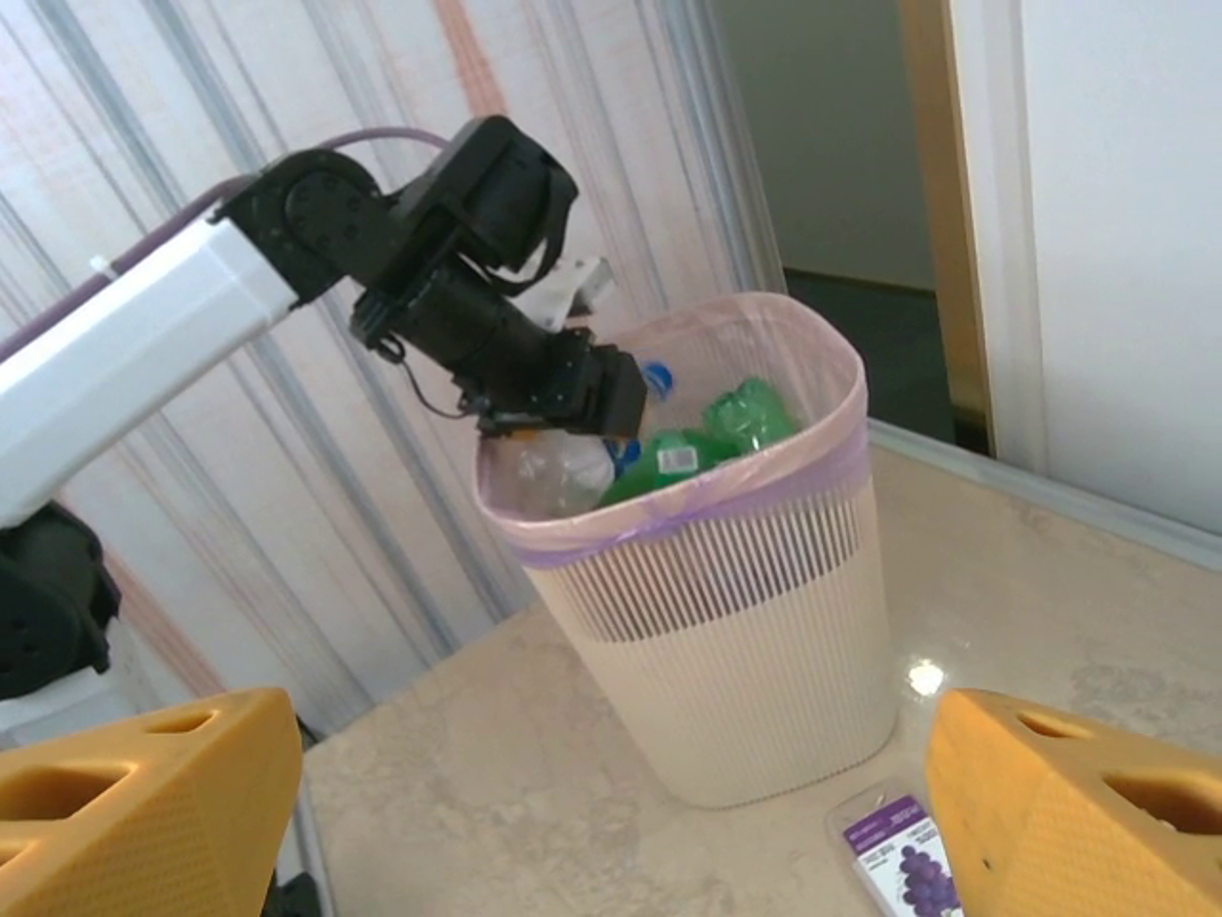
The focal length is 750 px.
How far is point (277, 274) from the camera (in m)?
0.367
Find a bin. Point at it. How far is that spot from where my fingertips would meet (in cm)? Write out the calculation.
Where the fingertips would meet: at (611, 725), depth ≈ 9.4 cm
Bin: at (715, 600), depth ≈ 43.9 cm
Forward = object depth − fingertip depth = 43.9 − 9.4 = 34.5 cm
Right of the fingertips ≈ 6.3 cm
Down from the fingertips ≈ 5.2 cm
Distance = √(forward² + right² + down²) = √(34.5² + 6.3² + 5.2²) = 35.5 cm
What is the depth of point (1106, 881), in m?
0.062
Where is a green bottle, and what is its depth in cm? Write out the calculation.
Position in the image: (749, 415)
Edge pixels: (716, 439), (781, 399)
Size in the image = √((781 − 716)² + (439 − 399)²) = 76 px
Actual size ≈ 5.8 cm
Distance = focal length × actual size ÷ size in the image = 750 × 5.8 ÷ 76 = 57.2 cm
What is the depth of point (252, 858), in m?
0.084
